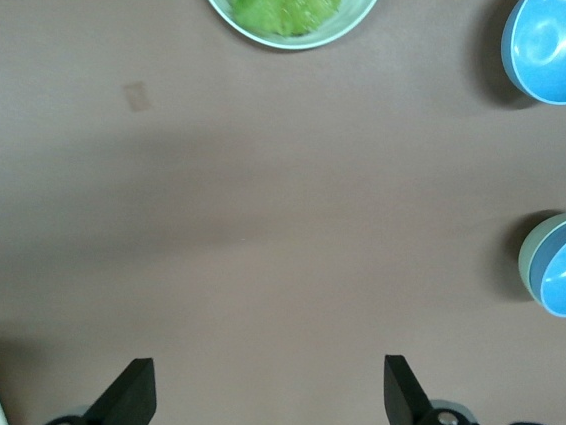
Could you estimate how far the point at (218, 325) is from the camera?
52.2 centimetres
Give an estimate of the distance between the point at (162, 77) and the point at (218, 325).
31.7 centimetres
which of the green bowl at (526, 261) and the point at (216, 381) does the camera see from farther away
the point at (216, 381)
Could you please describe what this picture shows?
The picture shows a plain greyish-beige surface with a pale green bowl holding something bright green at the top, blue and pale green bowls at the right edge, and two dark gripper fingers at the bottom.
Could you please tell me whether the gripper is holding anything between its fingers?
No, it is not.
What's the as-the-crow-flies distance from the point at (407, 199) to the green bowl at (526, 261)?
16.8 centimetres
